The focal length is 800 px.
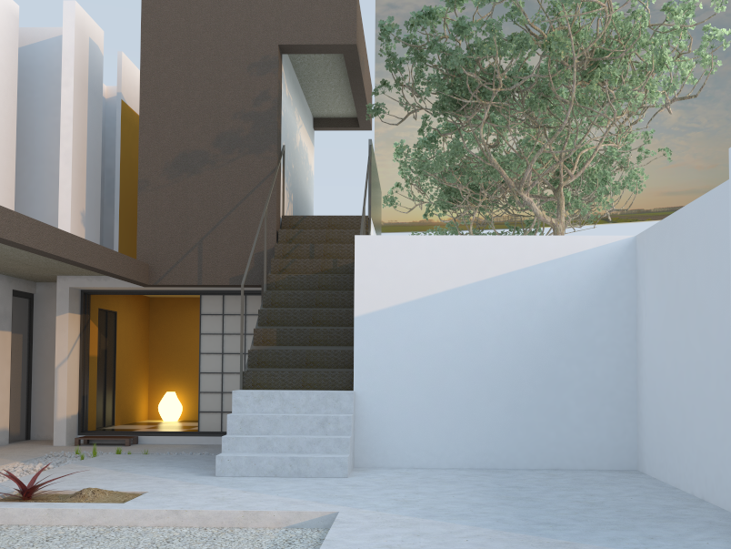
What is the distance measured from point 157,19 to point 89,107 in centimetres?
169

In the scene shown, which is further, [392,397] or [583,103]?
[583,103]

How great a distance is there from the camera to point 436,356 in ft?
25.2

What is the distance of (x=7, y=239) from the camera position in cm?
670

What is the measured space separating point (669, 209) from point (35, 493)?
57.8 ft

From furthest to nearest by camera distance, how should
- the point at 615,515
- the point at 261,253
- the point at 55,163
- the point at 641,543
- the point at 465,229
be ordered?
the point at 465,229 → the point at 55,163 → the point at 261,253 → the point at 615,515 → the point at 641,543

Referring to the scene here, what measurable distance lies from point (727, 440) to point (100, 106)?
31.4ft

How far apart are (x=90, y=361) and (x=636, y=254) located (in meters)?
7.40

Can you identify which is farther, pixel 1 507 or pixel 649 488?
pixel 649 488

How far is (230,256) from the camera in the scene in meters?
10.1

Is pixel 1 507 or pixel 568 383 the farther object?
pixel 568 383

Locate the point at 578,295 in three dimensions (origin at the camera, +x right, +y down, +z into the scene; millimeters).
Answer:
(2055, 202, 7680)

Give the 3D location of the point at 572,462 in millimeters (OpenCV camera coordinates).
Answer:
(1976, 1795, 7496)

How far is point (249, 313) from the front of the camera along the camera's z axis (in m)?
10.8

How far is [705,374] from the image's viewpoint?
226 inches

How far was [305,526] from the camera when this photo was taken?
5.23 metres

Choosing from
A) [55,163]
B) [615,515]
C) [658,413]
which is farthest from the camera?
[55,163]

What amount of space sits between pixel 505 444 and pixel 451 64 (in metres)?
4.17

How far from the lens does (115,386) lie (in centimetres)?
1201

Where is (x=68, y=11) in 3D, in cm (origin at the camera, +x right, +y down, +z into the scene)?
(-388, -342, 1094)

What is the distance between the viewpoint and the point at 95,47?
11.6 metres

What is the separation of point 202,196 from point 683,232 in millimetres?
6022

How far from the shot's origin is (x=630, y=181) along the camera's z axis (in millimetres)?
15106
